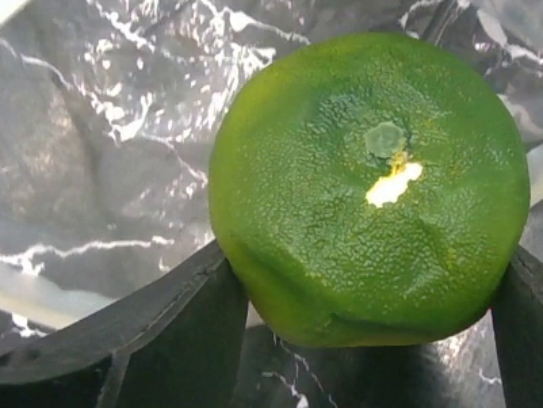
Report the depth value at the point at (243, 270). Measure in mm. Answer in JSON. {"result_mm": 122}
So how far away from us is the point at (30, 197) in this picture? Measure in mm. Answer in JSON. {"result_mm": 204}
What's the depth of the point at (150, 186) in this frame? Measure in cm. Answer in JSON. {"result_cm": 20.2}
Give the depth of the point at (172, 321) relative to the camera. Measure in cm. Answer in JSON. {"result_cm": 9.6}
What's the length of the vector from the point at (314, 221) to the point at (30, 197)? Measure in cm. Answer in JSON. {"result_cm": 12.6}
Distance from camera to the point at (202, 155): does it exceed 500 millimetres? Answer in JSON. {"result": false}
